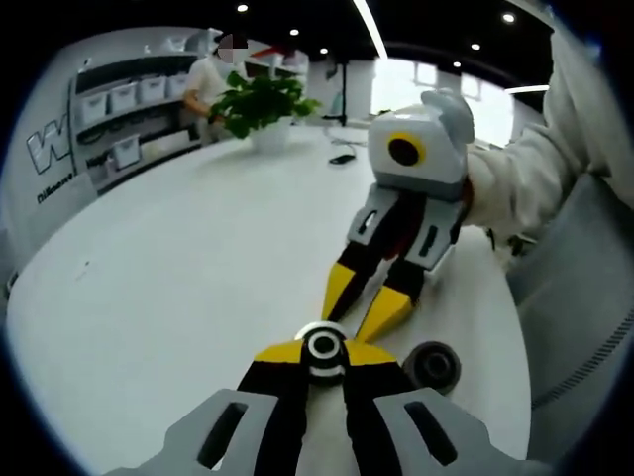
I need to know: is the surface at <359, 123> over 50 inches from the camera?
yep
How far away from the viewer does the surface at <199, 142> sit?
74.4 inches
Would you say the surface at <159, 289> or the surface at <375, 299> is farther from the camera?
the surface at <159, 289>
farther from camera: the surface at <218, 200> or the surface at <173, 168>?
the surface at <173, 168>
